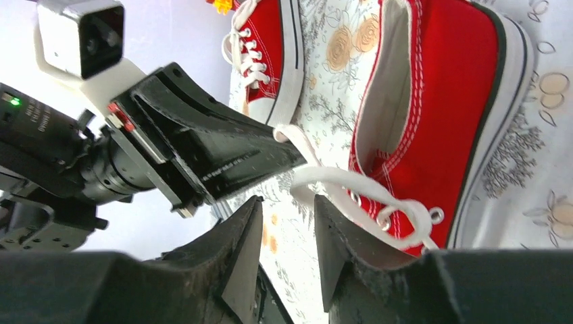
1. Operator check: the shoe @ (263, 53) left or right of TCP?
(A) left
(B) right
A
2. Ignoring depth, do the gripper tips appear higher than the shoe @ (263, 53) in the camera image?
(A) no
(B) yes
A
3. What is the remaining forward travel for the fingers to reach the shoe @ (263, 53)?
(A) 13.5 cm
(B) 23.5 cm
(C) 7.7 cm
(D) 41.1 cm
B
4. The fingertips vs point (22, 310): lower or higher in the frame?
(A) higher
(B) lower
A
